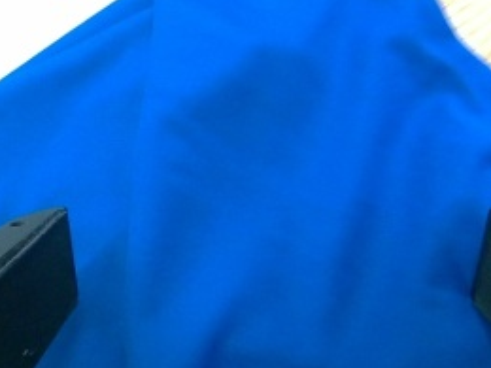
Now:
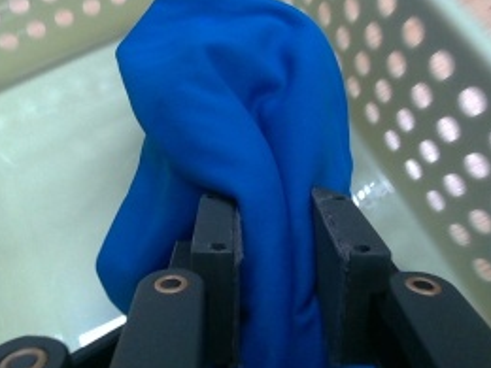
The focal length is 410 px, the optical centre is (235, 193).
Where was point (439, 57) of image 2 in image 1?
out of view
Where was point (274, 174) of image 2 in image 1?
moved
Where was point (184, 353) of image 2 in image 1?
on the gripper
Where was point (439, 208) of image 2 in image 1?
out of view
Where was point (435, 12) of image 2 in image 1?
out of view
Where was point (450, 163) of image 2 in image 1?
out of view
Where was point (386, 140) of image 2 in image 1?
out of view
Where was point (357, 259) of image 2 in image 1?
on the gripper
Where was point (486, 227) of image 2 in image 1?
out of view
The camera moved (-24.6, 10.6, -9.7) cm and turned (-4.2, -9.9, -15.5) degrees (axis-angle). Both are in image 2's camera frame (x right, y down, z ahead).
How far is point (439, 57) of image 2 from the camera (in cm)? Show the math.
Same point in image 1: out of view, so can't triangulate
Depth ≈ 12.6 cm
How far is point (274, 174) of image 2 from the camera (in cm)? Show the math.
Same point in image 1: it moved, so can't triangulate
Depth ≈ 9.6 cm
